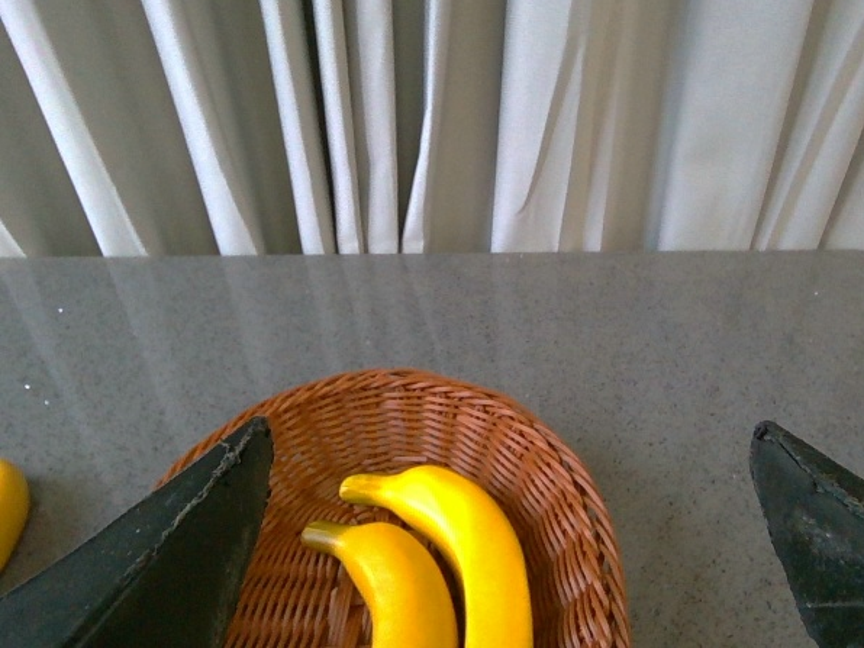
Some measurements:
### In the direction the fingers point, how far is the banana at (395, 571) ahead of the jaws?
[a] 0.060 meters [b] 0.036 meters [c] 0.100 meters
[c]

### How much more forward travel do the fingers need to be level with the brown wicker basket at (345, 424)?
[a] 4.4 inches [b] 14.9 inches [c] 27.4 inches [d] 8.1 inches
[d]

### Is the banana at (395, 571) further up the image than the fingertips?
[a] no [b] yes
[a]

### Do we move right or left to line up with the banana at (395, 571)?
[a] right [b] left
[b]

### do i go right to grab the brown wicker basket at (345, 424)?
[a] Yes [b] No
[b]

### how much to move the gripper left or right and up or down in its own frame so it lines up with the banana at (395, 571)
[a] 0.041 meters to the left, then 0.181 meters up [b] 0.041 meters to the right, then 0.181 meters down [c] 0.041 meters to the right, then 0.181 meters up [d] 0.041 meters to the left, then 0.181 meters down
[d]

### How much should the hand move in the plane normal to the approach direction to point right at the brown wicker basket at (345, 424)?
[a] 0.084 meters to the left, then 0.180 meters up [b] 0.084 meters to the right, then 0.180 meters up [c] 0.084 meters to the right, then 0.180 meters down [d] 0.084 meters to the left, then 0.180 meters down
[d]

